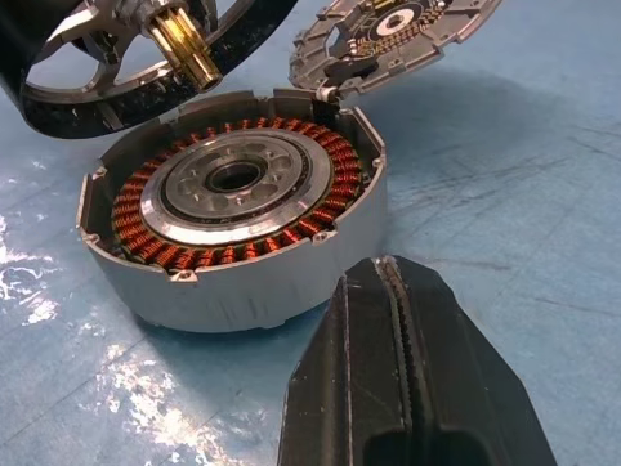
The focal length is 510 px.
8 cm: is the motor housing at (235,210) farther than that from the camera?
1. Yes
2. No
1. Yes
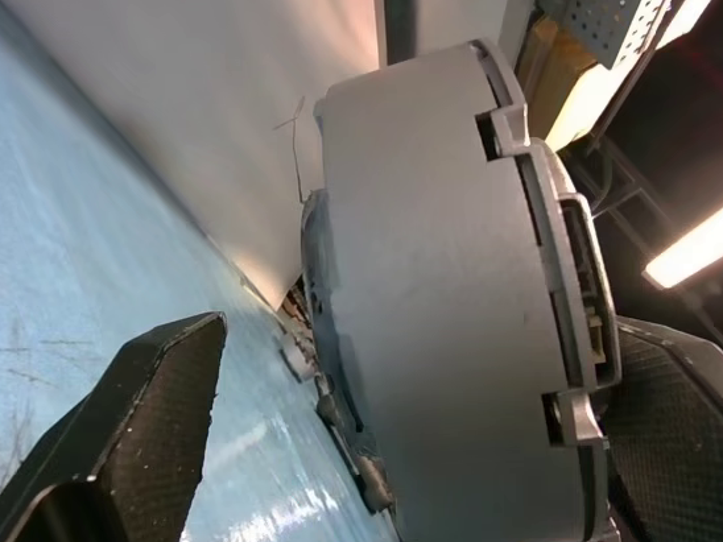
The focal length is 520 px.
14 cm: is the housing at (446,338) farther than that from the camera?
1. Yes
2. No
2. No
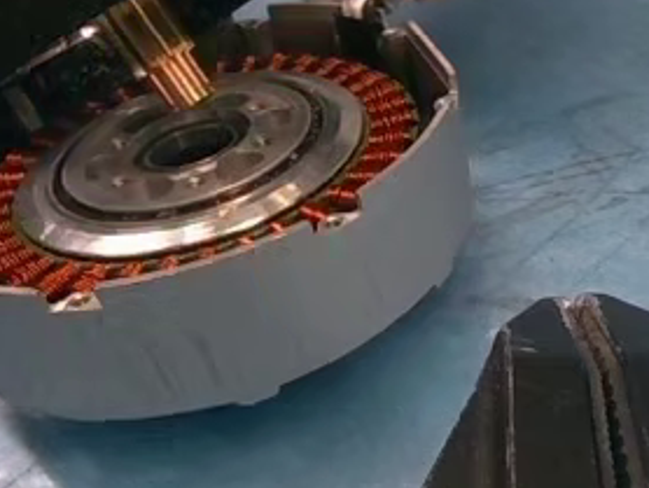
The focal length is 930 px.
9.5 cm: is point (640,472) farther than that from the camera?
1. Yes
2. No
2. No
